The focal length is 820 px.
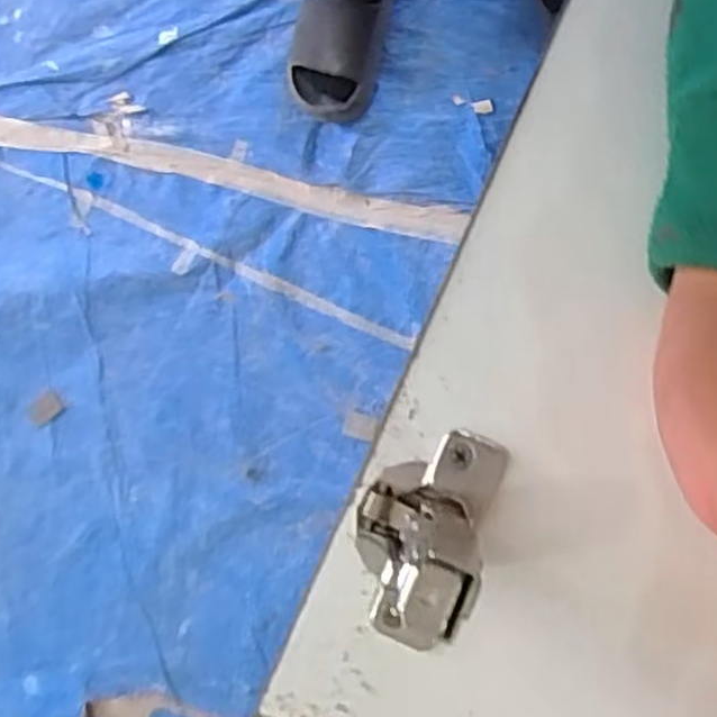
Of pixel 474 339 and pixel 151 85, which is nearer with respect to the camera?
pixel 474 339

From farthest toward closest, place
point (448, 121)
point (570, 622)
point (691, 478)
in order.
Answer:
point (448, 121) > point (570, 622) > point (691, 478)

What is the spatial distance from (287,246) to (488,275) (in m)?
0.858

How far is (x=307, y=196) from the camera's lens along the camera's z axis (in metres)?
1.108

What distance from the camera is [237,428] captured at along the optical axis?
1107 mm

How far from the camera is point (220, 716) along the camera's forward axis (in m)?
1.097

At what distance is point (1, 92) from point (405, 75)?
539 mm

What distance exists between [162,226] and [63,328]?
0.558 ft

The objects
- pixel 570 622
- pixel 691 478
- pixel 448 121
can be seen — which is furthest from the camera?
pixel 448 121

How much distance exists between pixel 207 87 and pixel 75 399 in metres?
0.432

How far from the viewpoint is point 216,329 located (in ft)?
3.678

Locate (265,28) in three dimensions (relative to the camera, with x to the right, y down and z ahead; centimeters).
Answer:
(-13.1, -45.9, 112.2)

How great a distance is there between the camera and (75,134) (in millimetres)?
1165

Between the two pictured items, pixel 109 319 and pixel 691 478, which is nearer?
pixel 691 478

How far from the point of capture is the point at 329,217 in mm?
1102

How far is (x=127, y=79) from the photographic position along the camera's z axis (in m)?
1.154

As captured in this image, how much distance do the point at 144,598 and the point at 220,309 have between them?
1.139 feet

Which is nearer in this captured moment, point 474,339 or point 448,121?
point 474,339

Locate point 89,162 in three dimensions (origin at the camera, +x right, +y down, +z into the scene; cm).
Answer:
(-35.0, -27.0, 116.1)

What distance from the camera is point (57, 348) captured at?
1.150 m

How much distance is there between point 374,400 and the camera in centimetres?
106.2

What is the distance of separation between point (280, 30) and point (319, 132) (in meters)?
0.161

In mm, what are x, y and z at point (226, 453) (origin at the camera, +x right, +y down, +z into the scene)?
(-151, 105, 1107)
